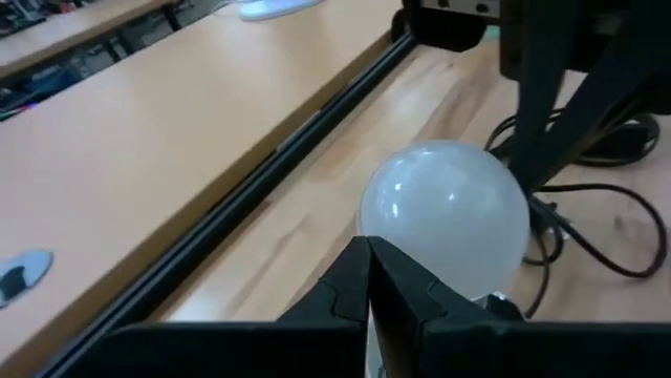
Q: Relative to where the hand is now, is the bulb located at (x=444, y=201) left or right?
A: Easy: right.
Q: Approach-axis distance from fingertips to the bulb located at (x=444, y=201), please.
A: 0.8 centimeters in the pointing direction.
